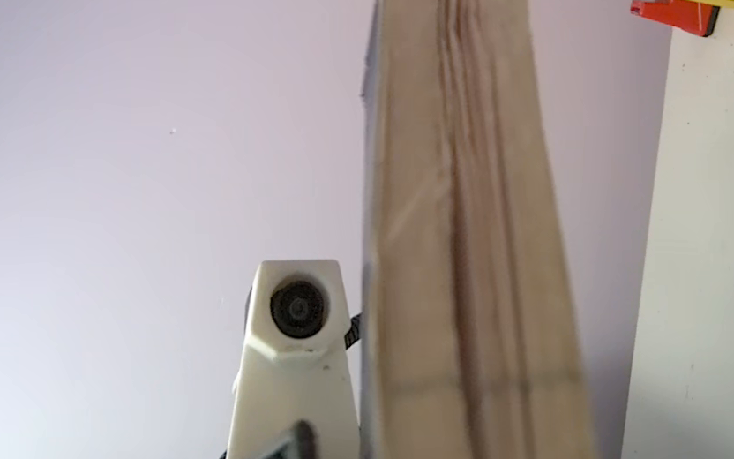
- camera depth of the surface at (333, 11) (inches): 28.5
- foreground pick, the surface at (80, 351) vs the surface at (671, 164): surface at (671, 164)
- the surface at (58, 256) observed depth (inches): 30.2
